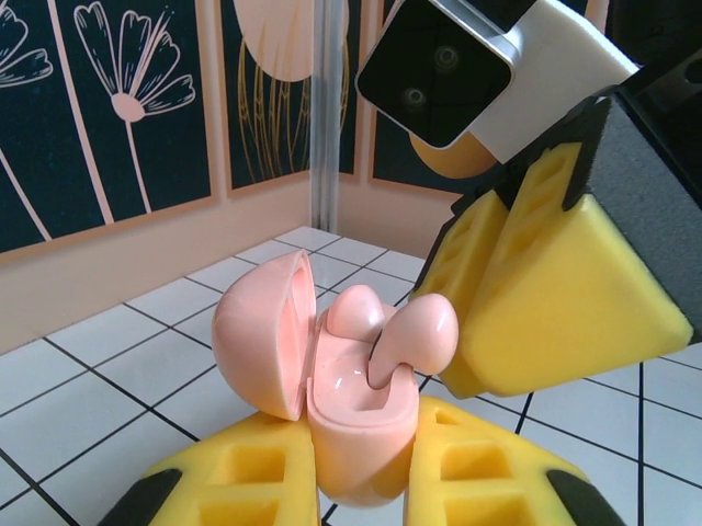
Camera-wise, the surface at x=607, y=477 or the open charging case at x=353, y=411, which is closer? open charging case at x=353, y=411
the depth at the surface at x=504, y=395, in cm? 9.0
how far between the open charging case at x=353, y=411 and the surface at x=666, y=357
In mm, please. 595
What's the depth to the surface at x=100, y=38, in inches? 18.6
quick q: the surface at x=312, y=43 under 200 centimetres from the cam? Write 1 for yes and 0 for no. 1
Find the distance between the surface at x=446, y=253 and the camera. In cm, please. 12.9
